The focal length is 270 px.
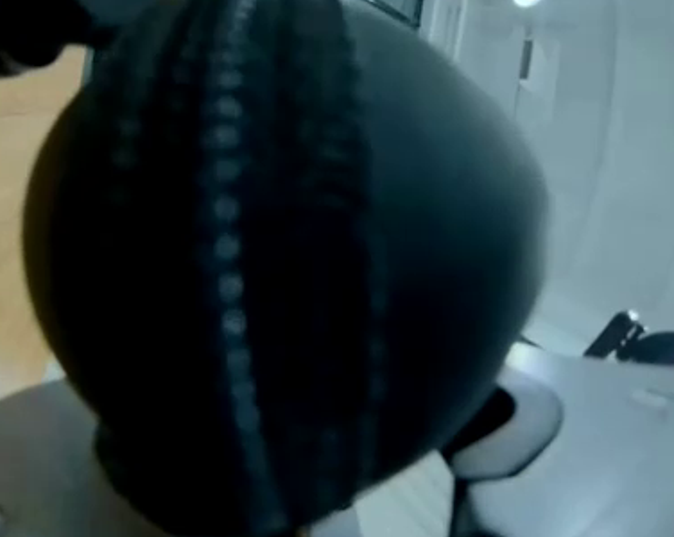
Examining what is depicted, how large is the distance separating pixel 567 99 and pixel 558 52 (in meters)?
0.626

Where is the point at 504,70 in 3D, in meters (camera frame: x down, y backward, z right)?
(-2.604, -2.744, 2.410)

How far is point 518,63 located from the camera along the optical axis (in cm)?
255.5

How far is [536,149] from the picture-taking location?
285.0 centimetres

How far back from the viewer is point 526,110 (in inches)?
109.23

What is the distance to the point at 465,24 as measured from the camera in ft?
9.269

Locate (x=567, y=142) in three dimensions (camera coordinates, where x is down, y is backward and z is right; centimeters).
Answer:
(-139.8, -253.8, 292.8)

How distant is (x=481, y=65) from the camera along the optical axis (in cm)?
295.0

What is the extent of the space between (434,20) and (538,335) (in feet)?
15.502

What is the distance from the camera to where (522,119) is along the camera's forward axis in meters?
2.852

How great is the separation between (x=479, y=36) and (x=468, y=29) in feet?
0.778

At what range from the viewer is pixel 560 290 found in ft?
9.734

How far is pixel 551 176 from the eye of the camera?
2816 mm

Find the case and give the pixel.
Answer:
[280,231]
